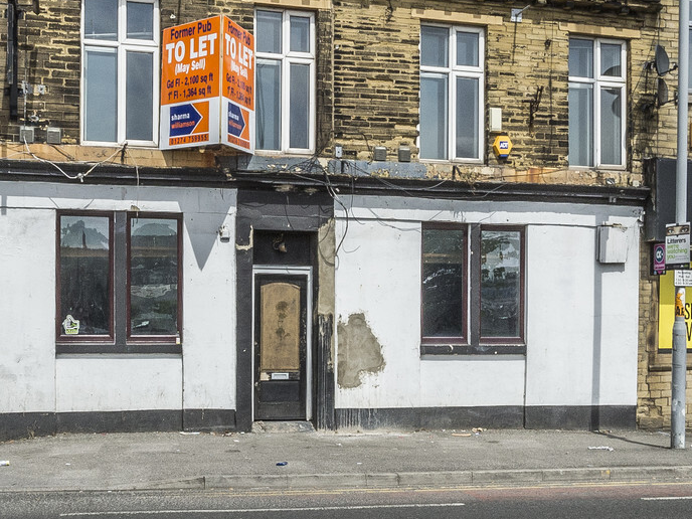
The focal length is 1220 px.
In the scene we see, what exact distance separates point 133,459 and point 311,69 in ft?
19.6

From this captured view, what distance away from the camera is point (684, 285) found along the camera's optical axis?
1608 centimetres

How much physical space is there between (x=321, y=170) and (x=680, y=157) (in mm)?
4887

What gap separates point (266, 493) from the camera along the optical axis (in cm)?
1309

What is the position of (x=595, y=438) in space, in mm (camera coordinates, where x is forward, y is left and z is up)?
(17259, -3503, -2473)

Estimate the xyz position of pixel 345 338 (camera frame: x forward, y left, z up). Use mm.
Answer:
(17262, 0, -1082)

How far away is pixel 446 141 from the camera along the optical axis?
17.9m

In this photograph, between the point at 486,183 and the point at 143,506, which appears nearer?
the point at 143,506

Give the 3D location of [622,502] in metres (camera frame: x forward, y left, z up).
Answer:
(12.53, -2.80, -2.44)

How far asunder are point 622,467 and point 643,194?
503 centimetres

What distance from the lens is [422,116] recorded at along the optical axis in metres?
17.8

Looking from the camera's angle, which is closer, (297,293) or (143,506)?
(143,506)

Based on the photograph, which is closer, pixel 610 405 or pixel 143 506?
pixel 143 506

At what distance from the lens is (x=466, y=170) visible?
17532 mm

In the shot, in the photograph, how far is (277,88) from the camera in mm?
17093

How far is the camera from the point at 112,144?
16476mm

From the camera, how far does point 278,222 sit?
16877 millimetres

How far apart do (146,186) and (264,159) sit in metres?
1.64

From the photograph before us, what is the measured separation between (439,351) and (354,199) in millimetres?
2507

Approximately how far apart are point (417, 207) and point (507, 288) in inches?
72.5

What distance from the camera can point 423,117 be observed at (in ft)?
58.3
